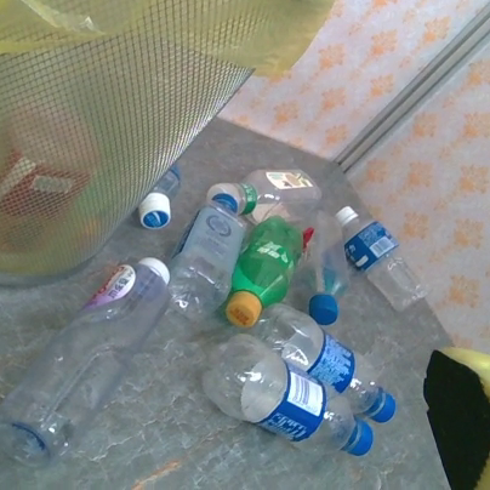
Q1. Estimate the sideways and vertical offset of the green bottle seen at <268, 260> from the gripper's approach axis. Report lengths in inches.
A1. 3.1 in to the right and 7.4 in down

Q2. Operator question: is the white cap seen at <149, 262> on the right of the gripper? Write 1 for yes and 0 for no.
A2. 0

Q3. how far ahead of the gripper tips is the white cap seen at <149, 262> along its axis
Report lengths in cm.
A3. approximately 27.0 cm

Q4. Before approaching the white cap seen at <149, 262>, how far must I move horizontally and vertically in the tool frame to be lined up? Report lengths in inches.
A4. 1.3 in to the left and 5.9 in down

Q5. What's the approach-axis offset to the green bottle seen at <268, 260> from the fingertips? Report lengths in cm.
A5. approximately 33.3 cm

